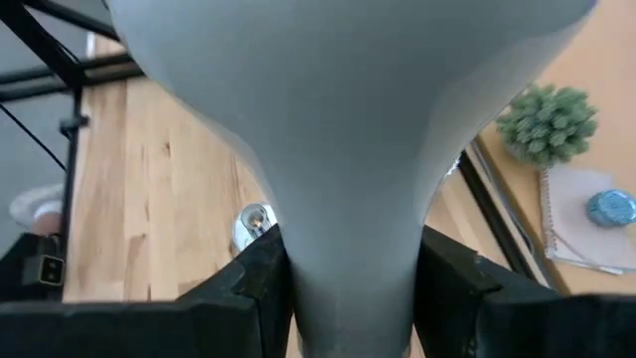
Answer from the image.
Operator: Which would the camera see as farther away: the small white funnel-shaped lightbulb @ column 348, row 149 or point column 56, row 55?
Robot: Point column 56, row 55
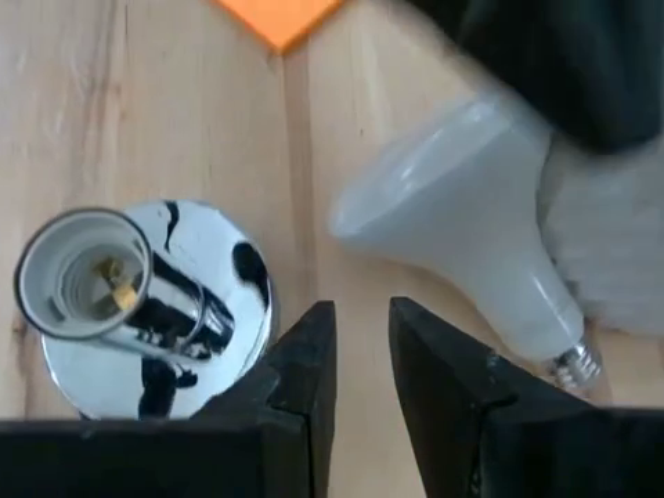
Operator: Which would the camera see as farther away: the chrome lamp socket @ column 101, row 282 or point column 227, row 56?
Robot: Point column 227, row 56
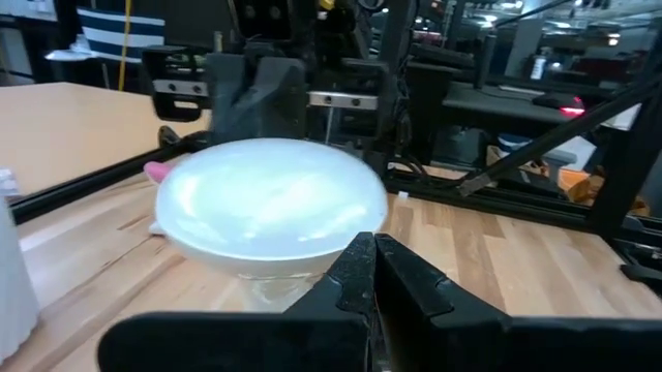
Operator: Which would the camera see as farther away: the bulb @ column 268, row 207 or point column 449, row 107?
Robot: Point column 449, row 107
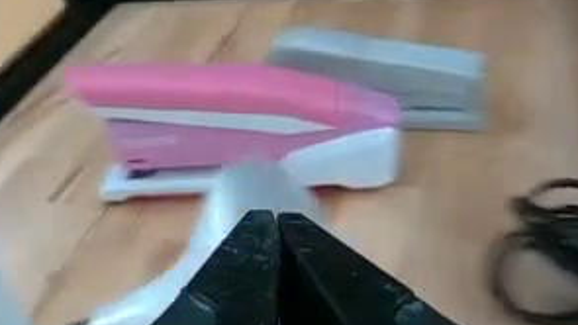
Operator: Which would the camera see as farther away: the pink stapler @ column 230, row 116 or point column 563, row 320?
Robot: The pink stapler @ column 230, row 116
